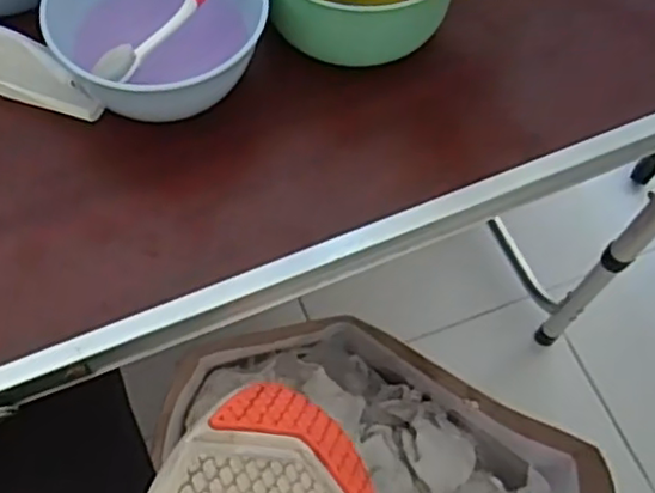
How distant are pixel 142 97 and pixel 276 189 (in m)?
0.083

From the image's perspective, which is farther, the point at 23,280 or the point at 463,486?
the point at 463,486

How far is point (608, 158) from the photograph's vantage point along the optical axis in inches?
16.73

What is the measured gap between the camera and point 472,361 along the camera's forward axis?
1049 millimetres

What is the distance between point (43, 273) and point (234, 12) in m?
0.169

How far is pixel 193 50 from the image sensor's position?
16.12 inches

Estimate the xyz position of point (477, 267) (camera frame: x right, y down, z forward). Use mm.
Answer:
(191, 26, 1037)

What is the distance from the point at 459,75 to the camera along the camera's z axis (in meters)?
0.447

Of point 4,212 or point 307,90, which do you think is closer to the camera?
point 4,212

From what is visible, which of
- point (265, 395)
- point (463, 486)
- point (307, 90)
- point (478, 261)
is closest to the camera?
point (265, 395)

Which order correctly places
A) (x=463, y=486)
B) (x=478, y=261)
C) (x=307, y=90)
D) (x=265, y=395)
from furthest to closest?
(x=478, y=261) → (x=463, y=486) → (x=307, y=90) → (x=265, y=395)

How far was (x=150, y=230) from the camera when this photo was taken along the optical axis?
15.24 inches

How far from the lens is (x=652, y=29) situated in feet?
1.528

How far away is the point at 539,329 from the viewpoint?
0.997 m

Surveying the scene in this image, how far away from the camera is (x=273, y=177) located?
16.02 inches

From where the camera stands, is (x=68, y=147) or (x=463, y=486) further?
(x=463, y=486)

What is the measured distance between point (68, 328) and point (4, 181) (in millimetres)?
91

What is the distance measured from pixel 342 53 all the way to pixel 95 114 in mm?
139

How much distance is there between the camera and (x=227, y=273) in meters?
0.382

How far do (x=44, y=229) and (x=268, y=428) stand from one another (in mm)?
148

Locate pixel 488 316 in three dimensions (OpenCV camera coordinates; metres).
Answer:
(0.205, 0.089, 1.039)

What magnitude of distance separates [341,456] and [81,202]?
17.6cm

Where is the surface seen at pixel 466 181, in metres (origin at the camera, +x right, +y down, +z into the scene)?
(0.070, -0.033, 0.408)
